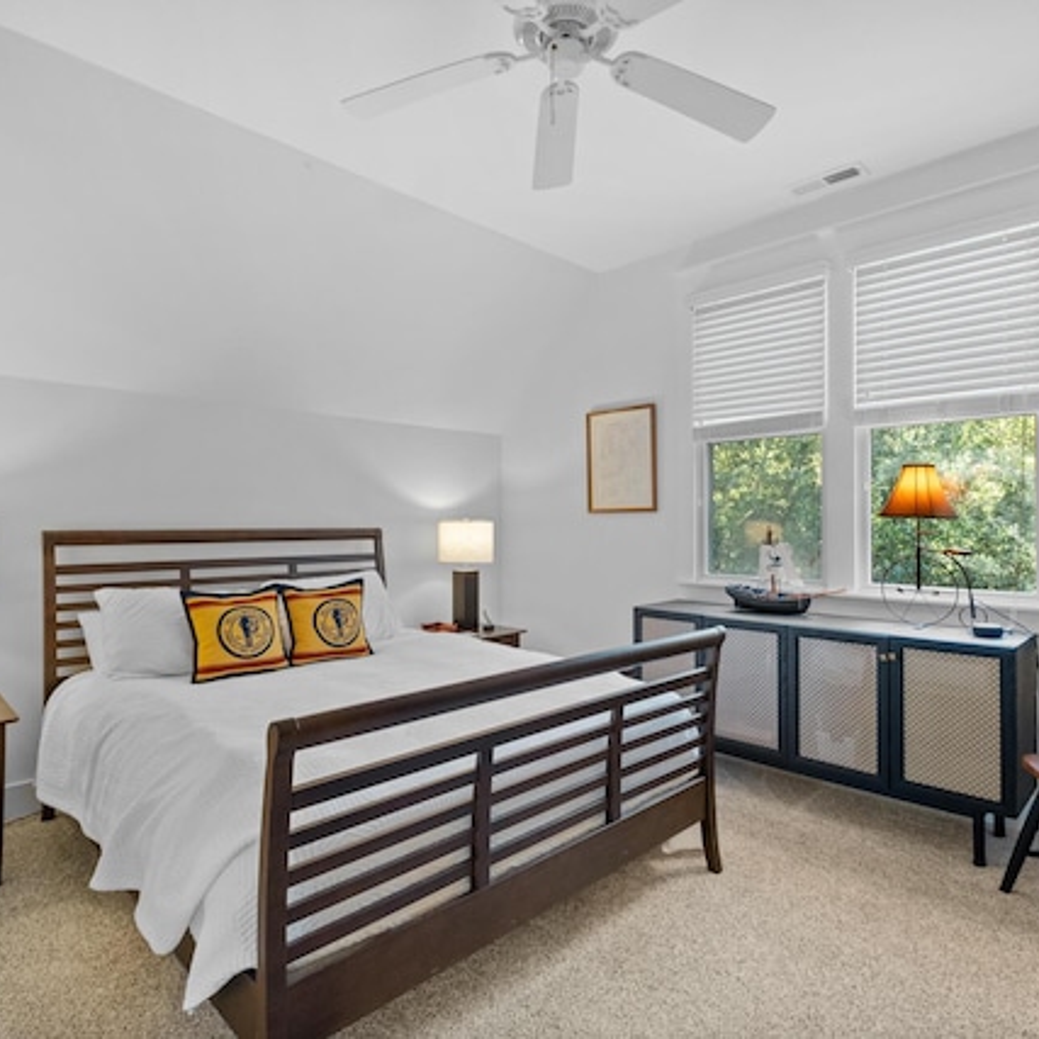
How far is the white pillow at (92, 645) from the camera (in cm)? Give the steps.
Edge pixels: (89, 609), (97, 672)
Real span ≈ 26.8 cm
Apparent span = √((97 − 89)² + (672 − 609)²) = 64 px
Focal length ≈ 720 px
Depth = focal length × real span / apparent span = 720 × 26.8 / 64 = 301.5 cm
